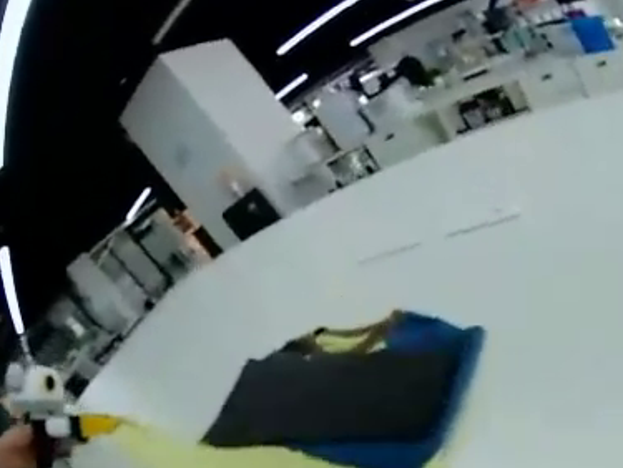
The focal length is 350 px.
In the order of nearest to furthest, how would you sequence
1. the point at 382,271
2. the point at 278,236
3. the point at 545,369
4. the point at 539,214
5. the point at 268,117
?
the point at 545,369, the point at 539,214, the point at 382,271, the point at 278,236, the point at 268,117

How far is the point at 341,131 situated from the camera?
2.57m

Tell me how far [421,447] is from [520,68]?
2373 mm

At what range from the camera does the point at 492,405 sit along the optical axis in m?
0.21

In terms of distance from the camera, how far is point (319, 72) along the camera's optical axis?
601.2 centimetres

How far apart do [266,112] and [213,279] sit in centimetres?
237.3

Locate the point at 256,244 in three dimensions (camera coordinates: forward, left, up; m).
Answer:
(1.303, 0.205, -0.037)

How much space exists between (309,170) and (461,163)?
2260mm

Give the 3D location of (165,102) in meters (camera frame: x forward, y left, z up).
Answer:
(2.882, 1.313, 1.299)

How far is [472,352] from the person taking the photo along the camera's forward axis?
0.26 metres

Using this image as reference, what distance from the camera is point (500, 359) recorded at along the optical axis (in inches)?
9.35

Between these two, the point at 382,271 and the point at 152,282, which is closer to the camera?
the point at 382,271

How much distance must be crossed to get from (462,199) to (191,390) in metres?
0.59

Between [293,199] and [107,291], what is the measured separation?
14.143 feet

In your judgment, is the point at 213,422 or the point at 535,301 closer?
the point at 535,301

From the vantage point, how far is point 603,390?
0.15m

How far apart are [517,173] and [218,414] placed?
2.013 feet

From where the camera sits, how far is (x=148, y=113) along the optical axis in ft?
9.94

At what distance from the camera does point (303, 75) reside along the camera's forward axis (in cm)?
599.4

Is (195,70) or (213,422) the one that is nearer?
(213,422)

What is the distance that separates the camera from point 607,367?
164 mm

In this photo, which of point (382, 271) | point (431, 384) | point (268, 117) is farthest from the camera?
point (268, 117)

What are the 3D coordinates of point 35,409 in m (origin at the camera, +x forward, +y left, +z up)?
(0.307, 0.369, -0.196)
